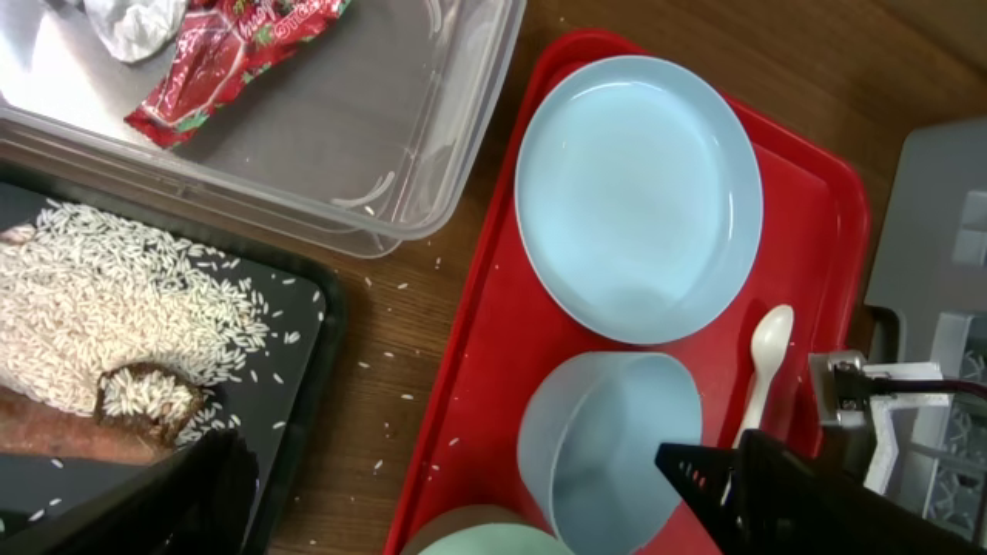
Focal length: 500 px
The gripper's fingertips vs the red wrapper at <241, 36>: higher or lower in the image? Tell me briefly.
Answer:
The gripper's fingertips are lower in the image.
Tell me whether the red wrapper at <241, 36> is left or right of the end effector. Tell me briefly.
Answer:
I'd say left.
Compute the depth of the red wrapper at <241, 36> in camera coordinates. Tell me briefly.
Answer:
That's 0.251 meters.
